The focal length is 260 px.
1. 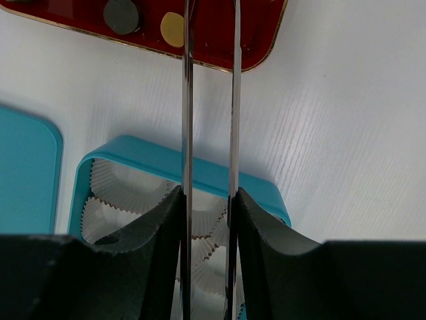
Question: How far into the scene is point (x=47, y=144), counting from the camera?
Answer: Around 26.4 cm.

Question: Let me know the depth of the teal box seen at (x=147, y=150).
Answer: Around 23.4 cm.

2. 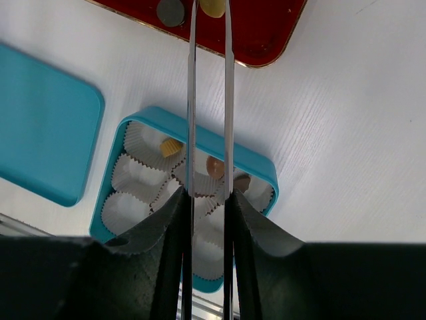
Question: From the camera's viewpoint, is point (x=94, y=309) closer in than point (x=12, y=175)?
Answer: Yep.

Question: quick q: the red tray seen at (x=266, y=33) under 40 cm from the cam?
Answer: Yep.

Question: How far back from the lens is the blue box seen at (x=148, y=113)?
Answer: Around 28.1 cm.

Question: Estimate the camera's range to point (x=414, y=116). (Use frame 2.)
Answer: Around 27.4 cm.

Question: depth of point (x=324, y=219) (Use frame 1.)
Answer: Around 26.9 cm.

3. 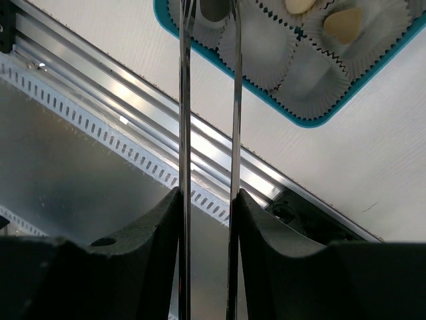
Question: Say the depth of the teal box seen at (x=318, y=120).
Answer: Around 23.8 cm.

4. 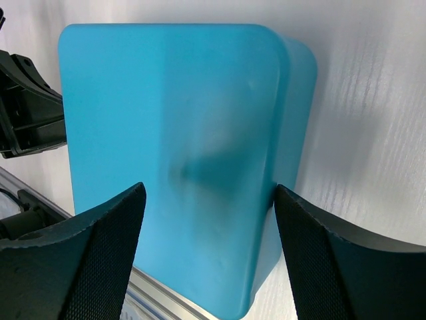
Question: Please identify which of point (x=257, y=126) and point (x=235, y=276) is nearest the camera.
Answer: Point (x=257, y=126).

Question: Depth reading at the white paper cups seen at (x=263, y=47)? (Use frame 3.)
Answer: Around 24.2 cm.

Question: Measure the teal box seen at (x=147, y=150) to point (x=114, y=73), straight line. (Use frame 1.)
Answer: Around 7.8 cm.

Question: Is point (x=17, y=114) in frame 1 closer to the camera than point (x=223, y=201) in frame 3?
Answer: Yep.

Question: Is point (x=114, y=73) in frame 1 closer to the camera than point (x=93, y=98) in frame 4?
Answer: Nope.

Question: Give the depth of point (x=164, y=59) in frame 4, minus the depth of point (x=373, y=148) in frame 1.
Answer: -10.4 cm.

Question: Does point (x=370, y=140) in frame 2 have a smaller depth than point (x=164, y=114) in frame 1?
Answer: Nope.

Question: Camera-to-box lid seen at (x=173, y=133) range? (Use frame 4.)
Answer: Around 14.6 cm.

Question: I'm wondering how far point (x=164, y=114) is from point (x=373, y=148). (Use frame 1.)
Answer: Around 19.9 cm.

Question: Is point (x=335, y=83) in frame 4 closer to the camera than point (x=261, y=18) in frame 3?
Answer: Yep.

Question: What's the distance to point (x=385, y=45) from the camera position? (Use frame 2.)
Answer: Around 25.4 cm.

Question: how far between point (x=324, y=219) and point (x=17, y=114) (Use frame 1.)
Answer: Around 32.6 cm.

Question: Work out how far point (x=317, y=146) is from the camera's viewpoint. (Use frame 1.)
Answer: Around 24.5 cm.

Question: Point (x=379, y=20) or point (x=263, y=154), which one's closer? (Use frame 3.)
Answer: Point (x=379, y=20).

